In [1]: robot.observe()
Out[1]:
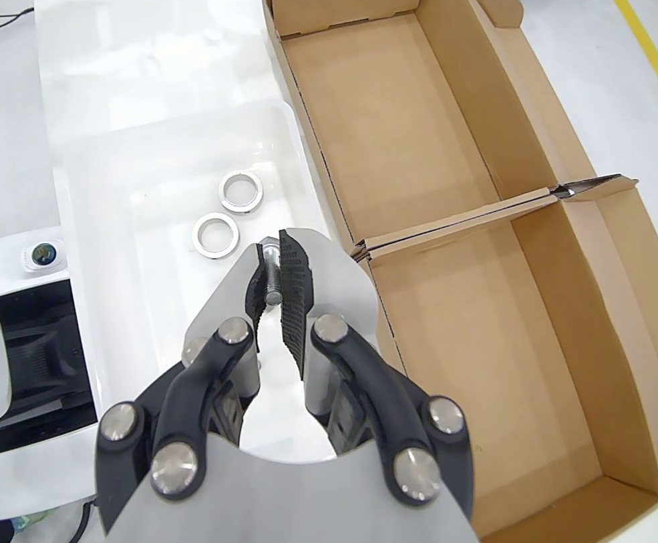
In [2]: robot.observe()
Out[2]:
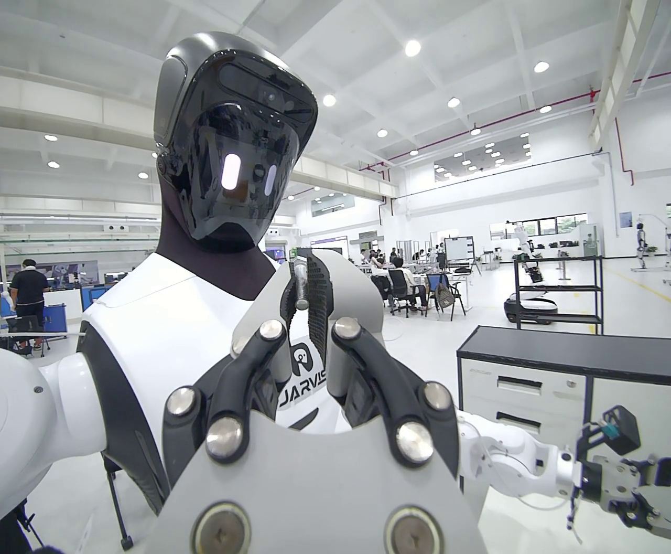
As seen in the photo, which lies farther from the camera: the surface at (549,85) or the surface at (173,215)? The surface at (549,85).
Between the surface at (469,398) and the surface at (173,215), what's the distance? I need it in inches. Approx. 40.4 inches.
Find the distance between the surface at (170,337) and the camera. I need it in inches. Approx. 9.2 inches.
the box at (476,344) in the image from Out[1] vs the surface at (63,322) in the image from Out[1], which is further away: The surface at (63,322) in the image from Out[1].
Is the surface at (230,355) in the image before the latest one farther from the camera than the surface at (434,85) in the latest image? Nope.
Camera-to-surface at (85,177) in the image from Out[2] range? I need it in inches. Approx. 192.9 inches.
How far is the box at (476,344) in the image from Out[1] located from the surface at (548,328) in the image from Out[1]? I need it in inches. Approx. 3.6 inches.
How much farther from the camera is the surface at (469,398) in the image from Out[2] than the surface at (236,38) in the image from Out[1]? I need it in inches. 18.5 inches.
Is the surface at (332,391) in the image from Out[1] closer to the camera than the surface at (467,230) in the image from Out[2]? Yep.
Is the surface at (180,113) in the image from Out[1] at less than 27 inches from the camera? Yep.
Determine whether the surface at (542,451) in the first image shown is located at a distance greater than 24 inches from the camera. Nope.
